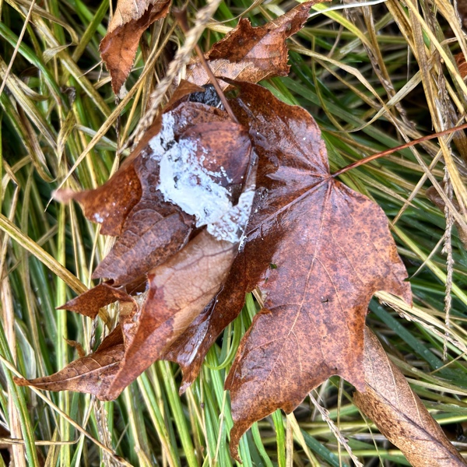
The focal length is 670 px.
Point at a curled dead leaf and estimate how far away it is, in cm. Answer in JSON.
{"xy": [86, 370], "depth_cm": 23.9}
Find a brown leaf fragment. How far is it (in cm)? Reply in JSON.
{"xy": [307, 267], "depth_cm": 22.3}
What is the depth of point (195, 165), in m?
0.21
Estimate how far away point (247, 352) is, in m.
0.23
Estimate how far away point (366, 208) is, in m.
0.22
